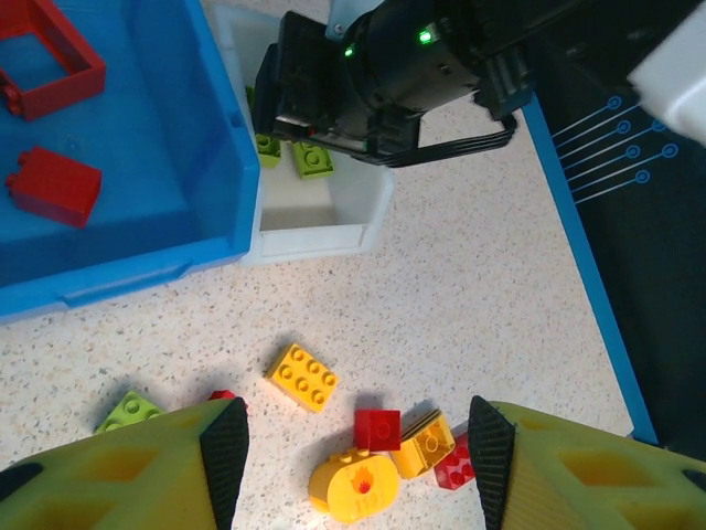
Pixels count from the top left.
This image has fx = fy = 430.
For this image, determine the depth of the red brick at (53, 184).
Approximately 10.1 inches
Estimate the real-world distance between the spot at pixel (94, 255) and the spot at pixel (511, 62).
Approximately 10.8 inches
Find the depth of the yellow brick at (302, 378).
Approximately 12.7 inches
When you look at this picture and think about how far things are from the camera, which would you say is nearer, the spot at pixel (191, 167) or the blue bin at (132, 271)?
The blue bin at (132, 271)
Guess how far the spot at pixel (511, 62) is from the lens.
Approximately 6.7 inches
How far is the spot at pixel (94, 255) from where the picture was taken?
Approximately 11.3 inches
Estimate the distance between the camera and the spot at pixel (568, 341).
Approximately 21.3 inches
